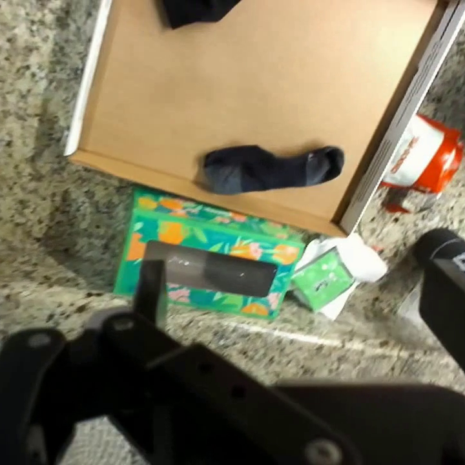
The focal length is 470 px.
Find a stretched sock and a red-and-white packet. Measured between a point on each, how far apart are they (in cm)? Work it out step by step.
Stretched sock: pixel (270, 168), depth ≈ 63.9 cm
Red-and-white packet: pixel (423, 154), depth ≈ 62.7 cm
Gap in the image plane ≈ 20.1 cm
Depth gap = 63.9 - 62.7 = 1.2 cm
Straight-line distance = √(gap in the image plane² + depth gap²) = √(20.1² + 1.2²) = 20.1 cm
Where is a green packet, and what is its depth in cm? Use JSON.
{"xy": [322, 279], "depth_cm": 70.8}
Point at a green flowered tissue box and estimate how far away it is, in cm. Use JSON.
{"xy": [206, 258], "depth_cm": 60.6}
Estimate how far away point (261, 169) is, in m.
0.638
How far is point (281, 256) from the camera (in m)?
0.621
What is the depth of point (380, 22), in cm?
58.7
